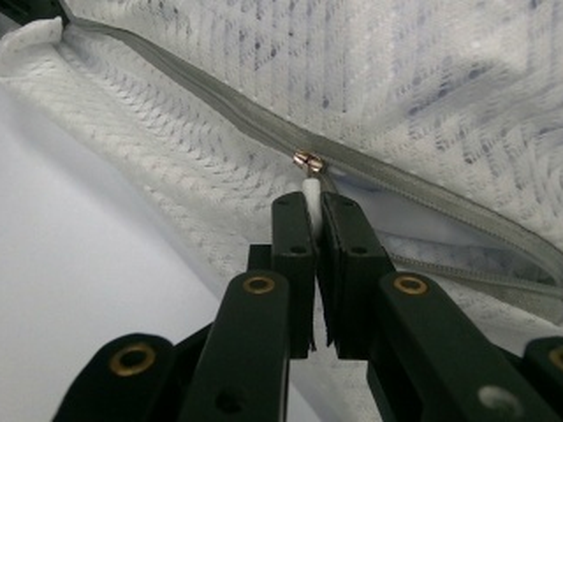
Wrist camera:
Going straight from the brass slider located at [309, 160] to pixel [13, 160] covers 14.9 cm.
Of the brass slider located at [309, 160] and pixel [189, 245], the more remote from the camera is pixel [189, 245].
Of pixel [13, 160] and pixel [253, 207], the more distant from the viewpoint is pixel [13, 160].
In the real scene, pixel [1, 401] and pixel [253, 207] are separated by 12.3 cm, point to point.
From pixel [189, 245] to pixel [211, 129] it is 4.9 cm.
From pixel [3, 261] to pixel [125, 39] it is 11.0 cm.
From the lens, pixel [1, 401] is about 14.5 cm away.
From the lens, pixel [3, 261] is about 16.4 cm away.
